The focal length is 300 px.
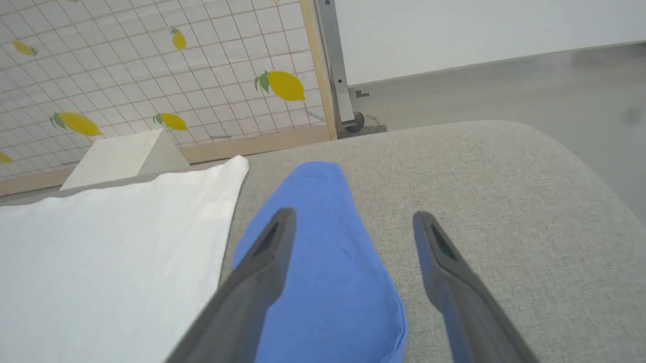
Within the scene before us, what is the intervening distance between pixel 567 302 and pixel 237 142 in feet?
2.861

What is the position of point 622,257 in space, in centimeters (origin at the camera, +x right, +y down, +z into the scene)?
(22.3, 5.6, 19.9)

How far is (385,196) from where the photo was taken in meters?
0.268

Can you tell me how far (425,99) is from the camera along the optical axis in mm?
997

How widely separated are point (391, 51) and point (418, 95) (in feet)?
0.648

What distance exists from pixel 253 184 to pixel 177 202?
0.078m

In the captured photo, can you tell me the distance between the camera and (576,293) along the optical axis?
185 millimetres

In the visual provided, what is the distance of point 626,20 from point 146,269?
1335 millimetres

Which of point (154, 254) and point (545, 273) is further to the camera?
point (154, 254)

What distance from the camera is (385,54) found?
0.904m

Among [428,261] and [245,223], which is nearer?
[428,261]

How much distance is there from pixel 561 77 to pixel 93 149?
4.931 ft

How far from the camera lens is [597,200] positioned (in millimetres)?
238

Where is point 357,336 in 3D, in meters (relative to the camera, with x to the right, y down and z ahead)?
(0.022, 0.100, 0.185)

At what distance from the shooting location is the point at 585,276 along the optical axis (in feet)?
0.632

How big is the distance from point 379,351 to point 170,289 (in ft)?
0.544

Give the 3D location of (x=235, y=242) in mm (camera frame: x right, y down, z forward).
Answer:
(-75, 53, 258)

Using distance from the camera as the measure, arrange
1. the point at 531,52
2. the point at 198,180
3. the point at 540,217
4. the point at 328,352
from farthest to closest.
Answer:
the point at 531,52, the point at 198,180, the point at 540,217, the point at 328,352

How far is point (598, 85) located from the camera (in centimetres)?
89.0

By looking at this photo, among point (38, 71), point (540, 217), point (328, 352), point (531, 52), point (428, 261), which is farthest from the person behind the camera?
point (531, 52)

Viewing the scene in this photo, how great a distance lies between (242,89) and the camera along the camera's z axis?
79.4 centimetres

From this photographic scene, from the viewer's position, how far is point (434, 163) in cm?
29.0

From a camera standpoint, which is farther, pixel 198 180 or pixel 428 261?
pixel 198 180
